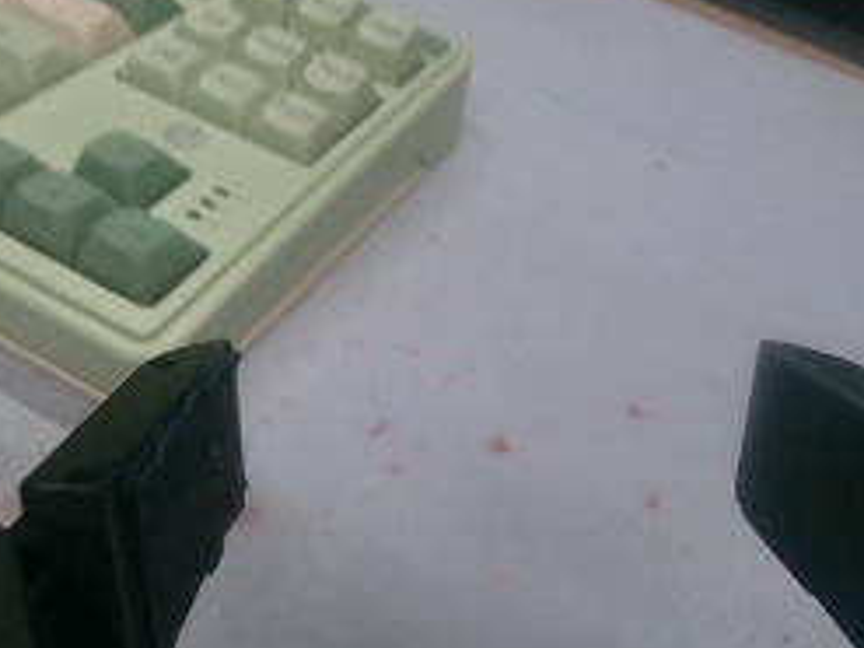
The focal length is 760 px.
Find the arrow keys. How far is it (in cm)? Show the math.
Pixel: (64, 204)
Opposite edges: (16, 186), (83, 231)
Size in the image = sqrt((83 - 16)^2 + (231 - 186)^2) = 81 px
Physical size: about 1.6 cm
Depth = focal length * physical size / size in the image = 760 * 1.6 / 81 = 15.0 cm
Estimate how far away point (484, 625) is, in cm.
14.3
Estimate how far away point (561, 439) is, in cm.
17.8
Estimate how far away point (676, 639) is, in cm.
15.0
